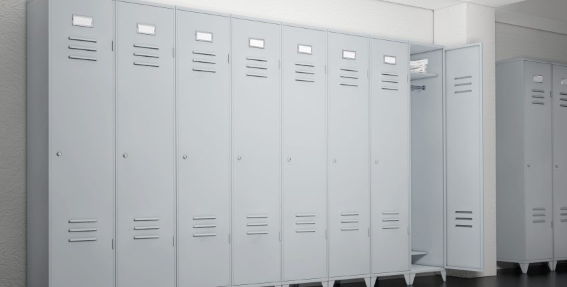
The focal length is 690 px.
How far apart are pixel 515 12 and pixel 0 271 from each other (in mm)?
6525

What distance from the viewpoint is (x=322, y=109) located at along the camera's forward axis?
6500 millimetres

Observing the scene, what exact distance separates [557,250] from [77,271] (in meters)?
6.01

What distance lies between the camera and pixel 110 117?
209 inches

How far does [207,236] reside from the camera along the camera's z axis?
228 inches

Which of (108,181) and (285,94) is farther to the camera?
(285,94)

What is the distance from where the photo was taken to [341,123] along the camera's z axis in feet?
21.8

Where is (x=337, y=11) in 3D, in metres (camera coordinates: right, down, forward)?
(0.58, -1.41, 7.28)

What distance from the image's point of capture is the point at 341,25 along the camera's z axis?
729 cm

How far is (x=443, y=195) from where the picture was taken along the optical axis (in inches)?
293

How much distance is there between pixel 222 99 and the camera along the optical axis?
232 inches

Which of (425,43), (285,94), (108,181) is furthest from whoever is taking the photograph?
(425,43)

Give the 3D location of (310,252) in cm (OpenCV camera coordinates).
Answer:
(25, 102, 639)

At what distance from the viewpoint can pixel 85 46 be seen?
205 inches

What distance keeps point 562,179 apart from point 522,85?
135 cm

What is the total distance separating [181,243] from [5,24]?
88.4 inches

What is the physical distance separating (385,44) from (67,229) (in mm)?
3672

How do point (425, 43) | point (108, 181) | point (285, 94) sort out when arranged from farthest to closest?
point (425, 43) > point (285, 94) > point (108, 181)

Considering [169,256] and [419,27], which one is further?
[419,27]

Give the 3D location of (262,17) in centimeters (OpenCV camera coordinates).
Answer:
(-21, -124, 675)

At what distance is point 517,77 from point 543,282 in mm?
2481

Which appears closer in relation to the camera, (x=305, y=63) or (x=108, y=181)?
(x=108, y=181)

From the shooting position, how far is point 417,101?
7.72 m
